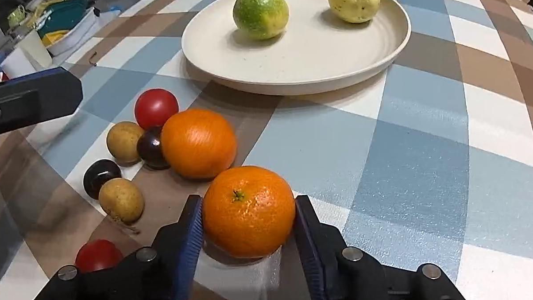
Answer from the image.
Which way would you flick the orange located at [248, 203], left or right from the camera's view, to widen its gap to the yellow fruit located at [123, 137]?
right
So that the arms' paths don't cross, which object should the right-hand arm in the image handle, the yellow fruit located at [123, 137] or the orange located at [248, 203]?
the orange
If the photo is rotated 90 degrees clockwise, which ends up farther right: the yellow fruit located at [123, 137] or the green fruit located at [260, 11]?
the green fruit
